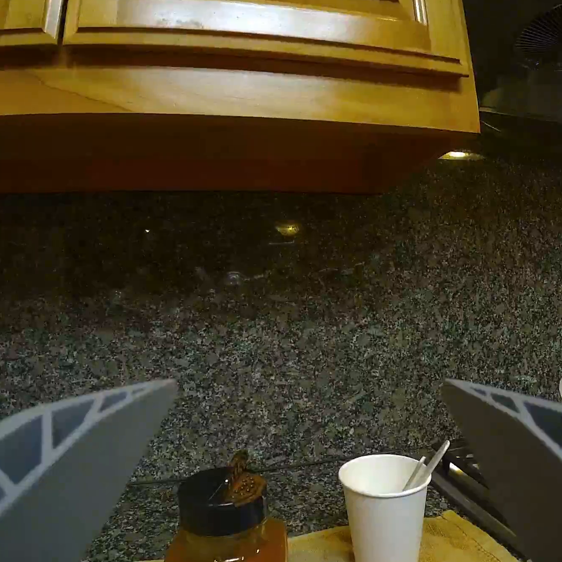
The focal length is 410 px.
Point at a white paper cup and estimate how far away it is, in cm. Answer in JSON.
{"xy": [384, 513], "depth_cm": 34.2}
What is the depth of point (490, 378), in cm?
75.4
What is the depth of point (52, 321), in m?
0.583
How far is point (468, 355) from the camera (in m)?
0.745
